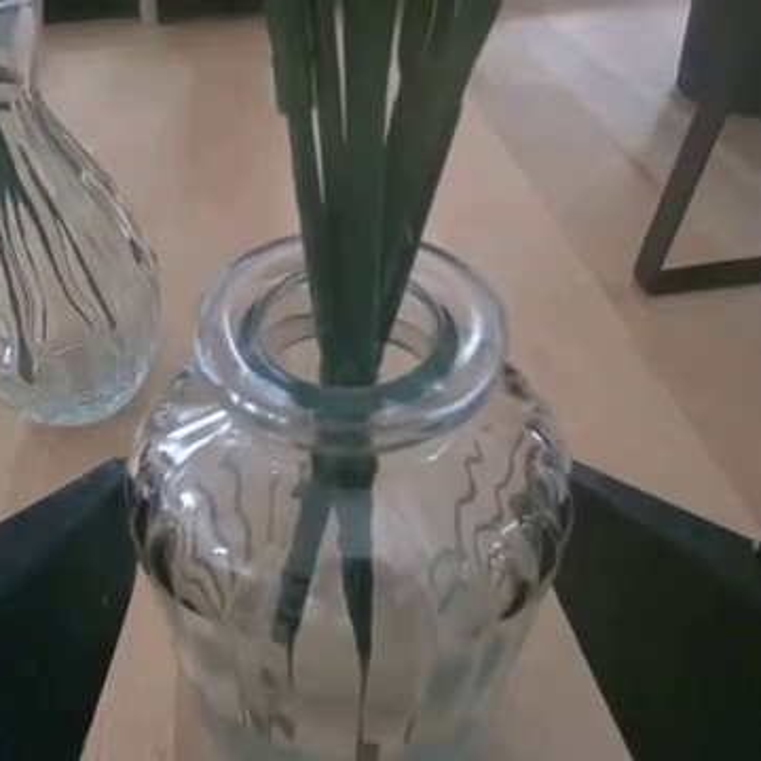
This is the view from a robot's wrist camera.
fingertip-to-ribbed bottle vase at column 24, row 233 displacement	7 cm left, 3 cm up, 7 cm forward
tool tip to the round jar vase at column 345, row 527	3 cm
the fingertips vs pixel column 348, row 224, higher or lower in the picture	lower
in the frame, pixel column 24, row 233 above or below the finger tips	above
